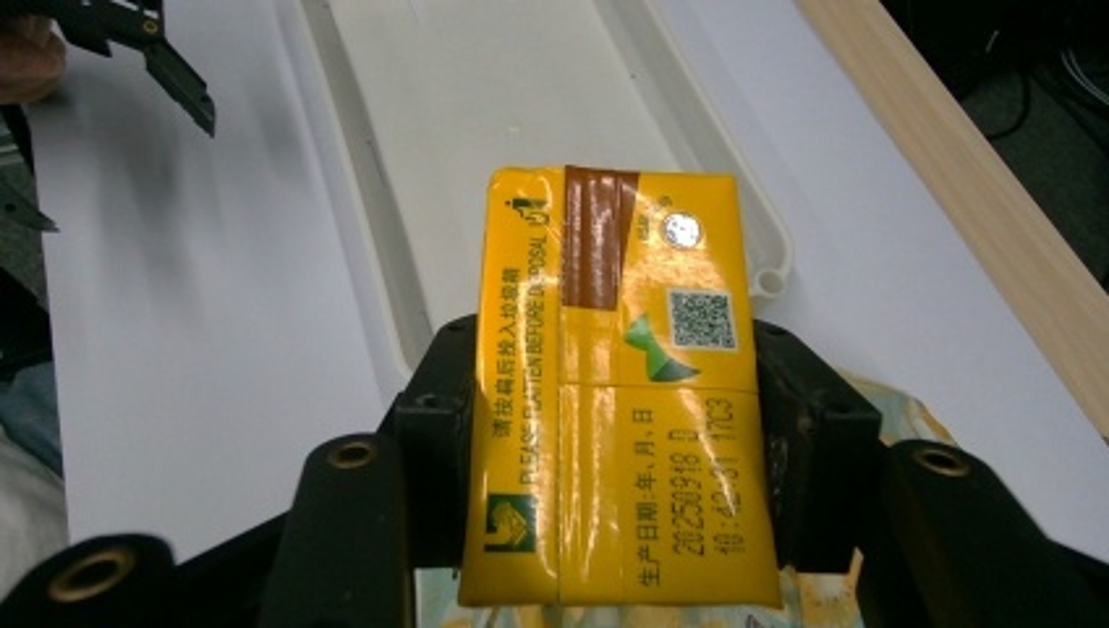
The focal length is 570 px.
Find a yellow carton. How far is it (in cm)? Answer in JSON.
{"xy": [621, 519], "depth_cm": 7.5}
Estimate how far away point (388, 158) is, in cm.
34.2
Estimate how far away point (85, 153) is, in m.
0.333
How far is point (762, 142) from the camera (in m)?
0.367
